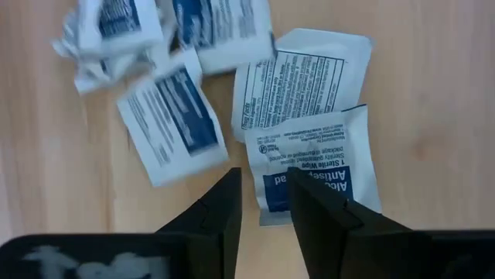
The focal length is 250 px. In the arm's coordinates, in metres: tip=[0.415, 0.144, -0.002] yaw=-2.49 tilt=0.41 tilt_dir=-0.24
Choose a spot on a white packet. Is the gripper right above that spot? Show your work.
White packet: at (319, 143)
Where the gripper would land: (270, 181)
Offset right in the picture: about 0.020 m
Offset up in the picture: about 0.016 m
Picture right, in the arm's axes = (cos(yaw), sin(yaw)) = (cos(-2.49), sin(-2.49)) = (-0.795, -0.606)
Picture up, in the arm's axes = (-sin(yaw), cos(yaw)) = (0.606, -0.795)
Move = offset right * picture right + offset up * picture up = 0.020 * (-0.795, -0.606) + 0.016 * (0.606, -0.795) = (-0.006, -0.025) m
New position = tip + move = (0.415, 0.144) + (-0.006, -0.025) = (0.409, 0.119) m
Distance to move = sqrt((-0.006)^2 + (-0.025)^2) = 0.026 m
Lined up (within 0.02 m)? 0.026 >= 0.02, so no
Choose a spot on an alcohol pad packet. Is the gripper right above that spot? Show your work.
Alcohol pad packet: at (171, 120)
Where the gripper would land: (270, 181)
Offset right in the picture: about -0.046 m
Offset up in the picture: about 0.025 m
Picture right, in the arm's axes = (cos(yaw), sin(yaw)) = (cos(-2.49), sin(-2.49)) = (-0.795, -0.606)
Picture up, in the arm's axes = (-sin(yaw), cos(yaw)) = (0.606, -0.795)
Move = offset right * picture right + offset up * picture up = -0.046 * (-0.795, -0.606) + 0.025 * (0.606, -0.795) = (0.052, 0.008) m
New position = tip + move = (0.415, 0.144) + (0.052, 0.008) = (0.467, 0.152) m
Distance to move = sqrt(0.052^2 + 0.008^2) = 0.053 m
Lined up (within 0.02 m)? 0.053 >= 0.02, so no
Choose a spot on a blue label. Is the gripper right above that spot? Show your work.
Blue label: at (119, 18)
Where the gripper would land: (270, 181)
Offset right in the picture: about -0.067 m
Offset up in the picture: about 0.071 m
Picture right, in the arm's axes = (cos(yaw), sin(yaw)) = (cos(-2.49), sin(-2.49)) = (-0.795, -0.606)
Picture up, in the arm's axes = (-sin(yaw), cos(yaw)) = (0.606, -0.795)
Move = offset right * picture right + offset up * picture up = -0.067 * (-0.795, -0.606) + 0.071 * (0.606, -0.795) = (0.096, -0.016) m
New position = tip + move = (0.415, 0.144) + (0.096, -0.016) = (0.511, 0.128) m
Distance to move = sqrt(0.096^2 + (-0.016)^2) = 0.097 m
Lined up (within 0.02 m)? 0.097 >= 0.02, so no
